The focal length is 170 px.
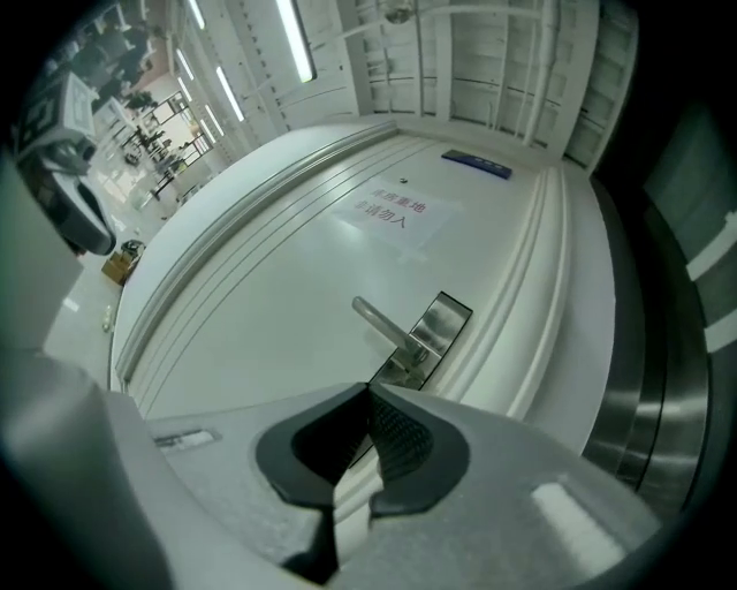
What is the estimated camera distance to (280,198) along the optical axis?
0.630 metres

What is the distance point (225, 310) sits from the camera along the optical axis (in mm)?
396

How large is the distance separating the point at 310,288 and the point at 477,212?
474mm

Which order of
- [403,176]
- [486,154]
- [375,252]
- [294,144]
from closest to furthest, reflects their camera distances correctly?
[375,252] < [403,176] < [486,154] < [294,144]

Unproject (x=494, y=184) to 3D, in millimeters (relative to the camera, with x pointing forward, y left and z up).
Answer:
(462, -427, 372)

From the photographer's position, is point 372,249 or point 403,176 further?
point 403,176

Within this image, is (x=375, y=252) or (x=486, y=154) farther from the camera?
(x=486, y=154)

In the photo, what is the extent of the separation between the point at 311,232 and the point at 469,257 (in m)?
0.415

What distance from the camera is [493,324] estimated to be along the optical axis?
24.2 centimetres

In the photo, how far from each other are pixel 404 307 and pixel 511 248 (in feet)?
0.979

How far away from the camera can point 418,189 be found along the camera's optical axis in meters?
0.491

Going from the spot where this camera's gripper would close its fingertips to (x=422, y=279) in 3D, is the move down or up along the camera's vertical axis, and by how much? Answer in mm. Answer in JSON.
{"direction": "up", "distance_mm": 81}

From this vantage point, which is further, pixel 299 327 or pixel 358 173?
pixel 358 173

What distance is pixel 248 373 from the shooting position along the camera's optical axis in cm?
30.2

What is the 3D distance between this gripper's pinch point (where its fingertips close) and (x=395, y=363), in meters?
0.176

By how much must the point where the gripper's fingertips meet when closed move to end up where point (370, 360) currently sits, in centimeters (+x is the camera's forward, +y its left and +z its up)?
(17.3, -0.7, -5.9)

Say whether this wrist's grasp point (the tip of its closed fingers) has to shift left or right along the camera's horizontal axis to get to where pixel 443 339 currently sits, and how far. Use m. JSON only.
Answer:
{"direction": "right", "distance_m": 0.128}

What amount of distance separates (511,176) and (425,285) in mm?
639

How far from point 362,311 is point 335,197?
467 mm

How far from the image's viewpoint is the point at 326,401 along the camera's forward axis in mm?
81

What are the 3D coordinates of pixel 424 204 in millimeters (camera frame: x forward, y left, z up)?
(447, -153, 251)

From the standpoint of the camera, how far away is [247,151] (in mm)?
2327

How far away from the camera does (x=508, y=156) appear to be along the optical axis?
0.556m

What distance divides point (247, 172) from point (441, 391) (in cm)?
150.1

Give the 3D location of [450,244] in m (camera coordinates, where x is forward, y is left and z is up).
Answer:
(0.363, -0.182, 0.110)

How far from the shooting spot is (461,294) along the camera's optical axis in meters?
0.304

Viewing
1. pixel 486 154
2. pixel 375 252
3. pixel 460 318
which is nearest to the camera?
pixel 460 318
